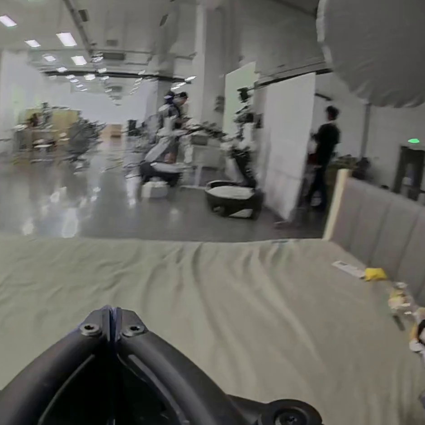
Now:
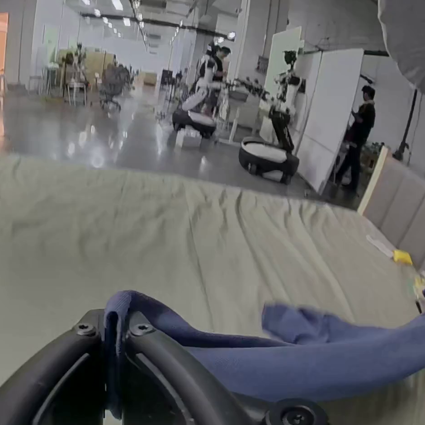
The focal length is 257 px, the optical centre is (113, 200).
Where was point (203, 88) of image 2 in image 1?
[165, 137]
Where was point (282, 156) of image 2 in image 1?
[247, 193]
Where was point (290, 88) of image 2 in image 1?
[246, 126]
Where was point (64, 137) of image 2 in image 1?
[35, 199]
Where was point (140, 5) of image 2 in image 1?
[101, 58]
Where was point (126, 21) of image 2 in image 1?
[88, 76]
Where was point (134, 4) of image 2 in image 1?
[95, 58]
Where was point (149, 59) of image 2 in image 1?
[115, 110]
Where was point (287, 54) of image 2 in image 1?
[242, 92]
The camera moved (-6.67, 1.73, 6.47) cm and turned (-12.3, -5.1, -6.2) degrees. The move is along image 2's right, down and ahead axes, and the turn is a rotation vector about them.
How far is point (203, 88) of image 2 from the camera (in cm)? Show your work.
Match in image 1: (165, 137)
Lens distortion: too large to triangulate
Depth ≈ 355.8 cm
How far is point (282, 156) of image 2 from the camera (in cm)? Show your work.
Match in image 1: (247, 193)
Lens distortion: too large to triangulate
Depth ≈ 247.3 cm
